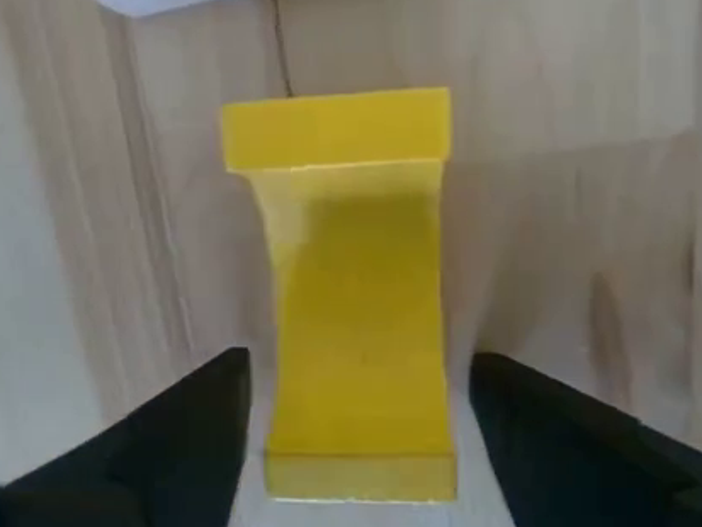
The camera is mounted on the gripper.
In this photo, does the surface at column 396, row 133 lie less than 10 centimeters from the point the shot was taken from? Yes
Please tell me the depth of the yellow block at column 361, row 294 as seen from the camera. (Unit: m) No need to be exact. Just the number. 0.09
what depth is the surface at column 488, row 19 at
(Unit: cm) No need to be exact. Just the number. 9
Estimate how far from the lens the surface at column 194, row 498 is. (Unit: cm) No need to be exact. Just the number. 7
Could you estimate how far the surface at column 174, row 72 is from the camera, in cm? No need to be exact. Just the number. 10
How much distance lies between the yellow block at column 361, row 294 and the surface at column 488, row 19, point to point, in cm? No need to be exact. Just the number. 5
